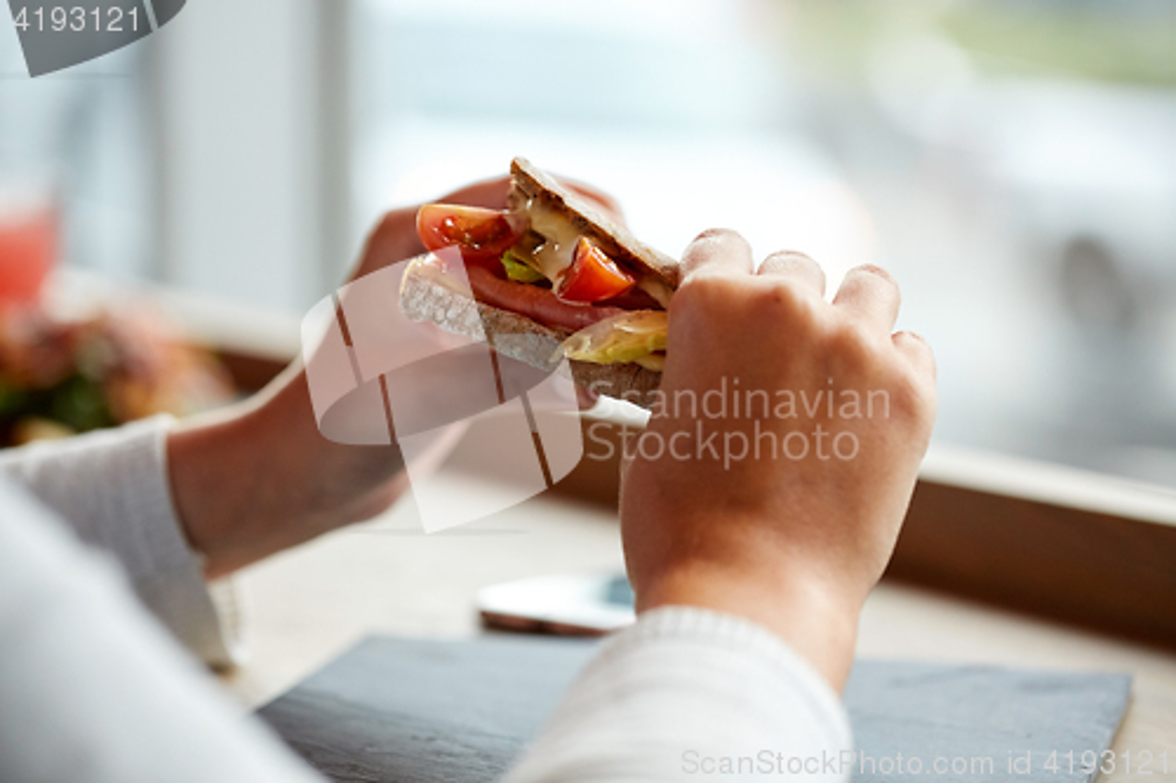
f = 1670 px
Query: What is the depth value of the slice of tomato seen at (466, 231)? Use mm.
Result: 531 millimeters
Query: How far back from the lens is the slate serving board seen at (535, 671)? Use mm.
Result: 581 millimeters
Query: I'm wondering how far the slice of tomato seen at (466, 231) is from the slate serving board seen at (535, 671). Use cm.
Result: 15.8 centimeters
